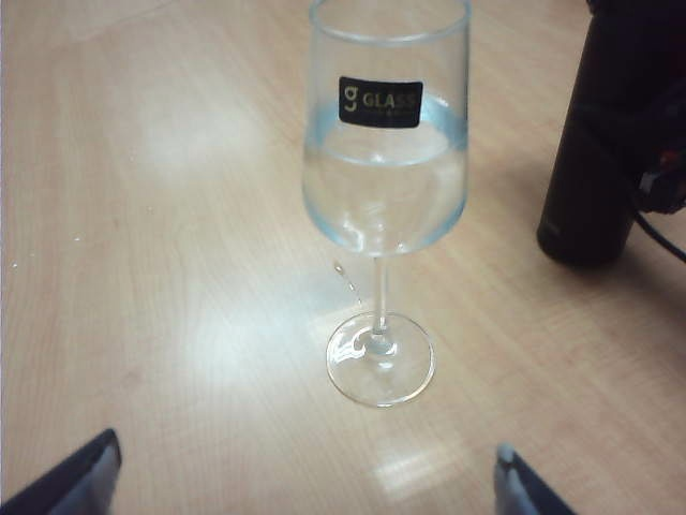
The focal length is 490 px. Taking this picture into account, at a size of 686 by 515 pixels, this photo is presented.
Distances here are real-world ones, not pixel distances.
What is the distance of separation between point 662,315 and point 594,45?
0.20m

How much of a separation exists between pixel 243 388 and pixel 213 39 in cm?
61.4

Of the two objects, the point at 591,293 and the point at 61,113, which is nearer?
the point at 591,293

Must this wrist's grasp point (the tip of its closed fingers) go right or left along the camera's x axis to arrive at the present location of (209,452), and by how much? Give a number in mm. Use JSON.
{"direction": "left", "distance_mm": 76}

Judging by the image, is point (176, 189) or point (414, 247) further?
point (176, 189)

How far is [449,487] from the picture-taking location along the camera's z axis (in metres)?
0.27

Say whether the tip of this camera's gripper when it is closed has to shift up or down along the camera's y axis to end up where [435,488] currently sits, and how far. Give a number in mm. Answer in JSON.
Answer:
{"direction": "down", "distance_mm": 90}

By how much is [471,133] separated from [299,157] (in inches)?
7.44

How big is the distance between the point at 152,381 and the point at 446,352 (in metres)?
0.20

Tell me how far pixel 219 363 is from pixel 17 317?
0.17 m

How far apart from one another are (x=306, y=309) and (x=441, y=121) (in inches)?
8.52

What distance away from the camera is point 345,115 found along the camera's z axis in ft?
0.58

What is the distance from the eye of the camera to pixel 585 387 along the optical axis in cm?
31.3

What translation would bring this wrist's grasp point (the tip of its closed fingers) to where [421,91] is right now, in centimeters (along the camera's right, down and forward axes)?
(3.3, -9.6, 7.4)

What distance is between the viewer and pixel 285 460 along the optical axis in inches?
11.28

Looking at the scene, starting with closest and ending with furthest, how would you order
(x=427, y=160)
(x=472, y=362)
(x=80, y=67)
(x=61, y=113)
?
(x=427, y=160)
(x=472, y=362)
(x=61, y=113)
(x=80, y=67)

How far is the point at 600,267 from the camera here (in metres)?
0.39

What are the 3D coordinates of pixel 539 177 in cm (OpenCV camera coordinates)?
(18.2, -7.9, 47.3)

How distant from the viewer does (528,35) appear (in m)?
0.71

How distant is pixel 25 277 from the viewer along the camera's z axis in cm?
40.0

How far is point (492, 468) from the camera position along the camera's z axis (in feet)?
0.92

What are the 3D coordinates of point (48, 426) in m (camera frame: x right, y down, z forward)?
(-0.190, 0.105, 0.306)

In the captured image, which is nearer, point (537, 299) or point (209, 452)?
point (209, 452)

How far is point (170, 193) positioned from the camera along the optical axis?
474 mm

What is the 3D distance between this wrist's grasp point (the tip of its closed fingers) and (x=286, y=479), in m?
0.21

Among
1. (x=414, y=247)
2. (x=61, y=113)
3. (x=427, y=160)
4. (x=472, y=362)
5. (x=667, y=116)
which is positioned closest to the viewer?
(x=427, y=160)

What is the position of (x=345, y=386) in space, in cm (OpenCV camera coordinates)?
(-0.4, 8.3, 31.7)
